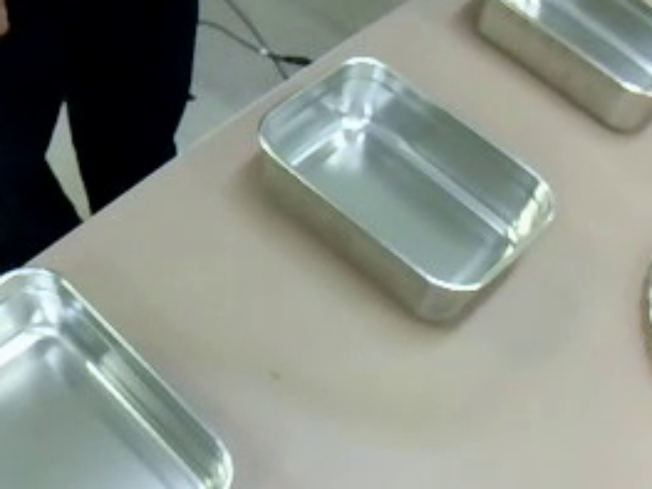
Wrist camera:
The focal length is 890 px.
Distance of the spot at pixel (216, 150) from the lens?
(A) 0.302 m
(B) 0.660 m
B
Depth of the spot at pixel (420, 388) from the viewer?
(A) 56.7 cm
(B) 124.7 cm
A
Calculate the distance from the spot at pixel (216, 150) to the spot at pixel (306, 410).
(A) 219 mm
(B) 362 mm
A
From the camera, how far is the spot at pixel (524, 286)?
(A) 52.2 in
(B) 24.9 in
B
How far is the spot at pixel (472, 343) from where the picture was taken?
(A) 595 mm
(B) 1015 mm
A
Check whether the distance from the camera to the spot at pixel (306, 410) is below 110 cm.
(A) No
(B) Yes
B
